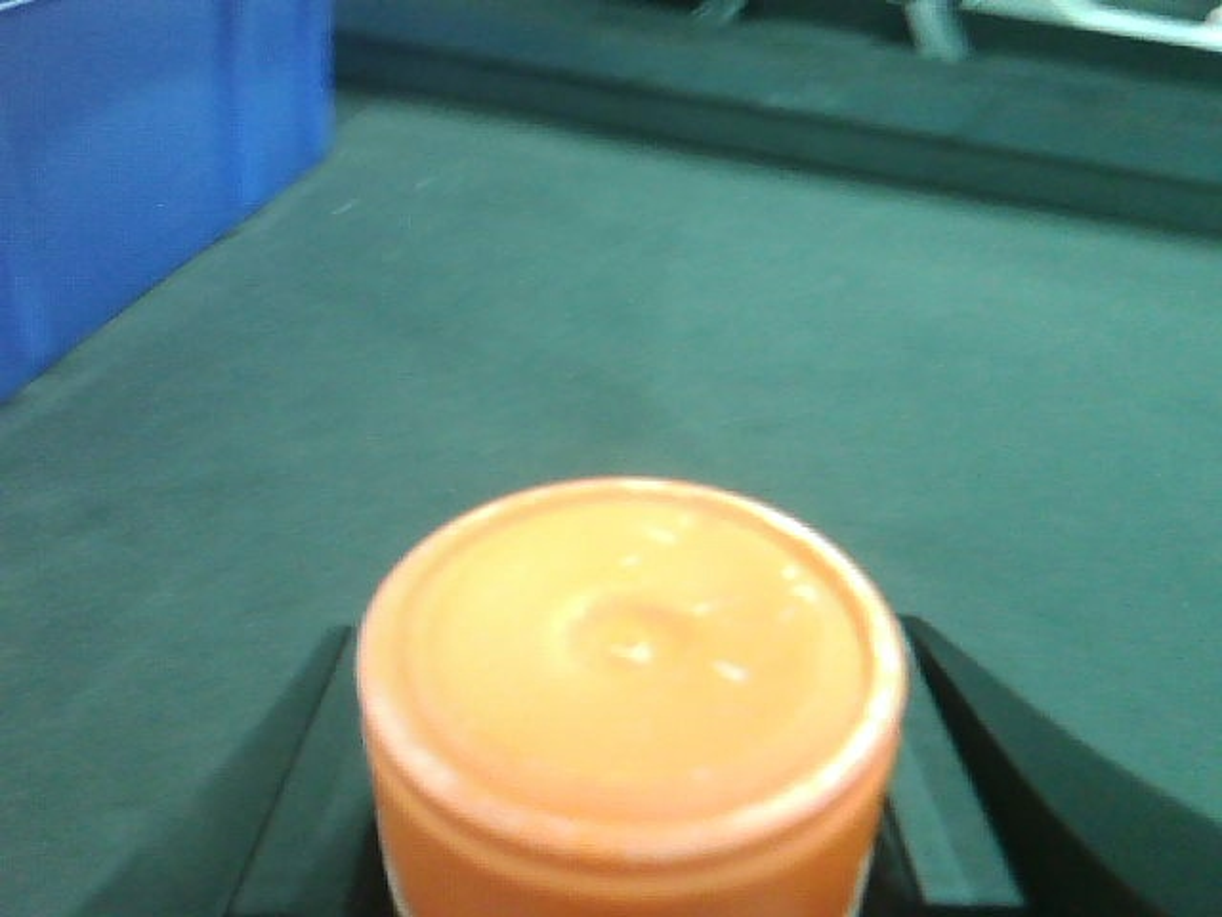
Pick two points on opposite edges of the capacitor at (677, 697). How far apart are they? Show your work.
Physical span ≈ 4.5 cm
Edges: (359, 697), (907, 697)
Span in the image = 907 - 359 = 548 px
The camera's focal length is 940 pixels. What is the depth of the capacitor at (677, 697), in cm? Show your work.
Distance = focal length · physical span / span in the image = 940 · 4.5 / 548 = 7.7 cm
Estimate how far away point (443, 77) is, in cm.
79.2
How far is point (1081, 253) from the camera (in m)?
0.690
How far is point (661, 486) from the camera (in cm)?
10.1
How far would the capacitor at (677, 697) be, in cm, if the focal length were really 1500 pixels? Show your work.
Distance = focal length · physical span / span in the image = 1500 · 4.5 / 548 = 12.3 cm
